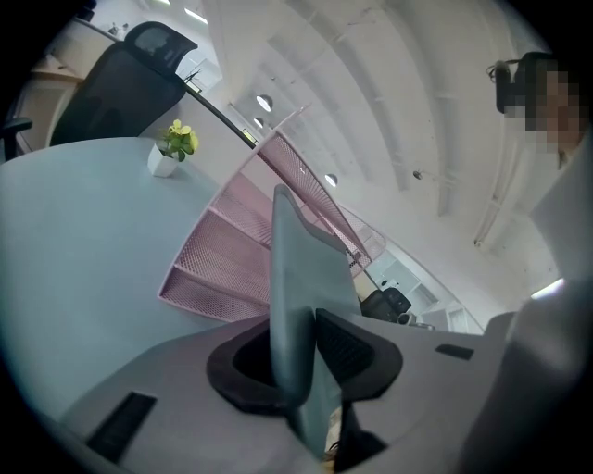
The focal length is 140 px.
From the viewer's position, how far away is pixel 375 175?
3633 millimetres

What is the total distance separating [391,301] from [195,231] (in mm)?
1584

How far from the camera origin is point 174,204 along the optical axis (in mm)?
270

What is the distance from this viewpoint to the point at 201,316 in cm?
16.8

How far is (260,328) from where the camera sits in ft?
0.245

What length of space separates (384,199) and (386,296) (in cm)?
349.0

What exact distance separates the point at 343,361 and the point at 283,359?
3.6 centimetres

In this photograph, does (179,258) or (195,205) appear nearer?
(179,258)

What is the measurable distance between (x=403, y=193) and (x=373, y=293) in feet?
11.289

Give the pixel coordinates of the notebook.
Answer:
[296,277]

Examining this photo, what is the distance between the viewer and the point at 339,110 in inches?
104.04

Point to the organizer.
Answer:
(231, 249)

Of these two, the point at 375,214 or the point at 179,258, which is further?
the point at 375,214

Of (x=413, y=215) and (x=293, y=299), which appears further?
(x=413, y=215)

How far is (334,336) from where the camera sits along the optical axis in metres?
0.076

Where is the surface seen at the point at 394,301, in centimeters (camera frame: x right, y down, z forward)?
(93.0, 61.9, 115.0)

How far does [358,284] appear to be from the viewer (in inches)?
59.44

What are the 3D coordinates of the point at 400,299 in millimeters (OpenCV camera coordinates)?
(994, 601, 1132)

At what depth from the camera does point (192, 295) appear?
0.174m
